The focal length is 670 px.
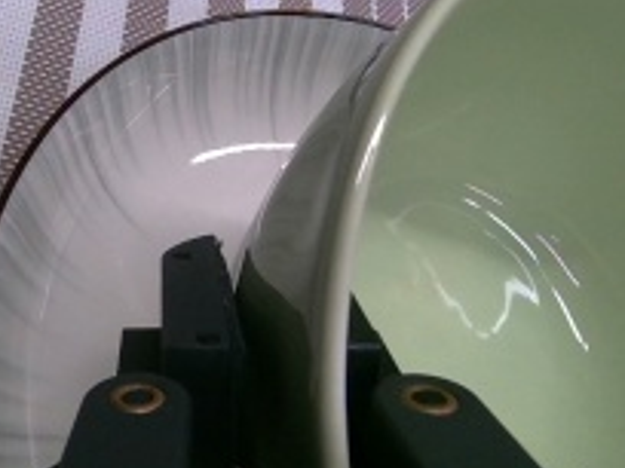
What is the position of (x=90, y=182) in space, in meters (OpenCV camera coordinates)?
(-0.043, -0.010, 0.125)

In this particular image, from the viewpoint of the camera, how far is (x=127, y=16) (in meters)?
0.172

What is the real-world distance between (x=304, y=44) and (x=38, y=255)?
0.275 ft

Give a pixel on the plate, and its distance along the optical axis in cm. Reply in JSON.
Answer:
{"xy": [148, 151], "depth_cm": 13.8}

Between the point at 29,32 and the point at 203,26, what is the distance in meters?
0.048

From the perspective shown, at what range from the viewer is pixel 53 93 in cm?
15.0

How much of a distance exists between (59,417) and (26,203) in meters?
0.038

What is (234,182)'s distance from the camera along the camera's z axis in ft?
0.509

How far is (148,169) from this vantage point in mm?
138

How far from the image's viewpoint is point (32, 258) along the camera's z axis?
4.26 inches

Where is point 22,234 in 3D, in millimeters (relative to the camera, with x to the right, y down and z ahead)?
(-49, 0, 105)

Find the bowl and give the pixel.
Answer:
(592, 178)

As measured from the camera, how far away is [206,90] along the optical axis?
148 millimetres

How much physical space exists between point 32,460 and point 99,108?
6.5cm

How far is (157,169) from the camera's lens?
0.461 ft

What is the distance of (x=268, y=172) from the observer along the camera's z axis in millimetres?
162
